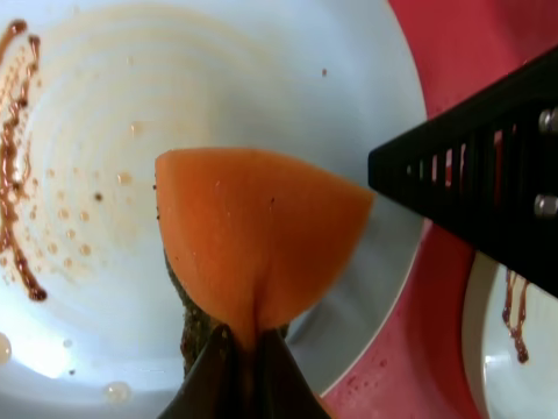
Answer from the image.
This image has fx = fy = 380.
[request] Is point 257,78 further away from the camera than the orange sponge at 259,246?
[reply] Yes
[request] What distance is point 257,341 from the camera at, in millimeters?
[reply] 84 mm
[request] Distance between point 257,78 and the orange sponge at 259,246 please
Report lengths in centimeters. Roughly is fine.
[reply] 7 cm
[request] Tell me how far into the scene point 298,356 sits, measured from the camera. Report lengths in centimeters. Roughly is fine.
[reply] 15 cm
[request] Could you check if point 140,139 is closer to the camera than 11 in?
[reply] Yes
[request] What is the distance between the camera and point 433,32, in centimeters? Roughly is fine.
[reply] 16 cm
